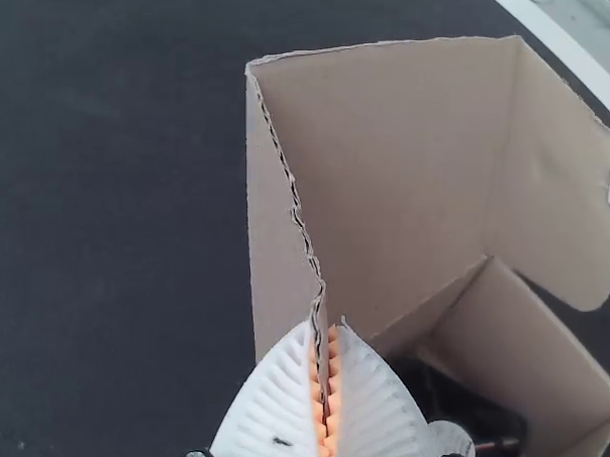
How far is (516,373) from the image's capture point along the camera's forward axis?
292 mm

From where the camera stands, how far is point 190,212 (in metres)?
0.382

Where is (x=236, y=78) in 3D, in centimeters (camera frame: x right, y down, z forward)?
(-6.1, -13.3, 47.6)

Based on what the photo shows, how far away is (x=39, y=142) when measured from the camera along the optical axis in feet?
1.280

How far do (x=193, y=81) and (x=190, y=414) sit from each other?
11.32 inches

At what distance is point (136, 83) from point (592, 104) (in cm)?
53.5

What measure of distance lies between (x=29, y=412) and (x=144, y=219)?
15.9 cm

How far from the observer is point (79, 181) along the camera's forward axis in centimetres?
37.7

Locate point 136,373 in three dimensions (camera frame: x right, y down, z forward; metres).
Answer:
(-0.100, 0.085, 0.307)

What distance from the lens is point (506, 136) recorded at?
0.249 metres

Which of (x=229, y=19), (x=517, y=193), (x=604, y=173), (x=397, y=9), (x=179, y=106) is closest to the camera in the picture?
(x=604, y=173)

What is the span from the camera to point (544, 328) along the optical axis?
0.270 m

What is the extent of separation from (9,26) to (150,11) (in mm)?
164

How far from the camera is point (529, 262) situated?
267 mm

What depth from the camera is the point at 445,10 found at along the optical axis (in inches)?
25.37

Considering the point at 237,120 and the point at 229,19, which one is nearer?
the point at 237,120

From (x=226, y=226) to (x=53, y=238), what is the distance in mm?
125

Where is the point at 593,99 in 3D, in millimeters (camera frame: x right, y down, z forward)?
(370, -170, 616)

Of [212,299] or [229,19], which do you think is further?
[229,19]

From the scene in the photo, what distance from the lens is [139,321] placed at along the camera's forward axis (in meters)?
0.327

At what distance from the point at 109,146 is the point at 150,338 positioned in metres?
0.163

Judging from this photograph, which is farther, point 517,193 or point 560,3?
point 560,3

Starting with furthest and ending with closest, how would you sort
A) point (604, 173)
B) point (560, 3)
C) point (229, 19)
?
1. point (560, 3)
2. point (229, 19)
3. point (604, 173)
